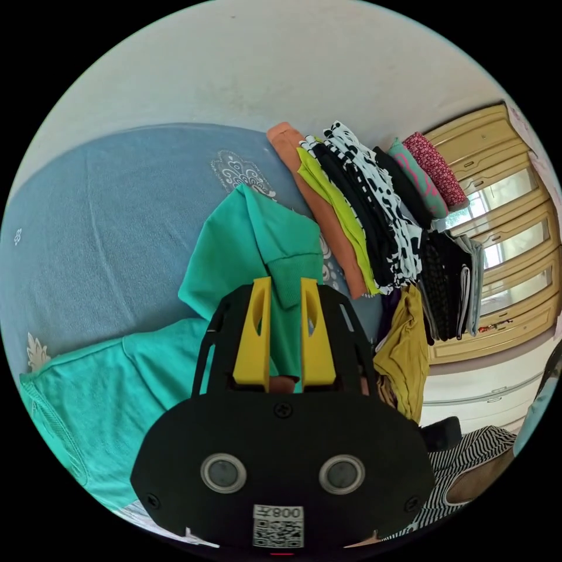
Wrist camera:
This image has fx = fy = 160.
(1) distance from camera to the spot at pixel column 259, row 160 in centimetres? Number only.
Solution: 32.0
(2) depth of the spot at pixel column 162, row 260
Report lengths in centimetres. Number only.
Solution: 16.8
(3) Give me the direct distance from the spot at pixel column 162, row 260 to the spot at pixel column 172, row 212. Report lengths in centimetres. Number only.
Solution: 7.2
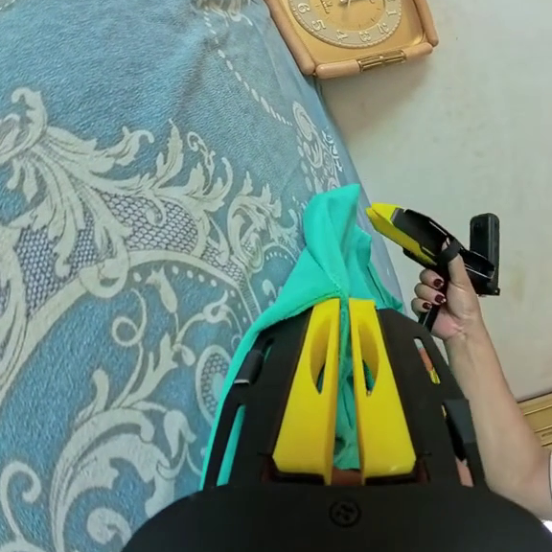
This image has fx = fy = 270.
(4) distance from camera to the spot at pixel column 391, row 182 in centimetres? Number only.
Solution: 83.4
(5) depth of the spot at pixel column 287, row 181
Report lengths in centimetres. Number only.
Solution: 30.6
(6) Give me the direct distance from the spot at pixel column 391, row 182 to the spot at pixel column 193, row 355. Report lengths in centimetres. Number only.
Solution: 89.7
